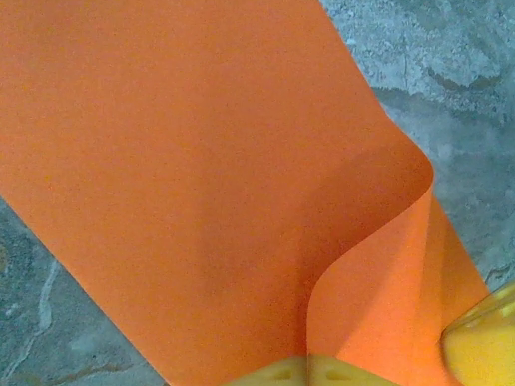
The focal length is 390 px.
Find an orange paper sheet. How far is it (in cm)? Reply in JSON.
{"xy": [197, 146], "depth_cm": 9.7}
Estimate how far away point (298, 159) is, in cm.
11.0
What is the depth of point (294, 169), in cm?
11.0
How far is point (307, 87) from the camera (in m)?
0.11
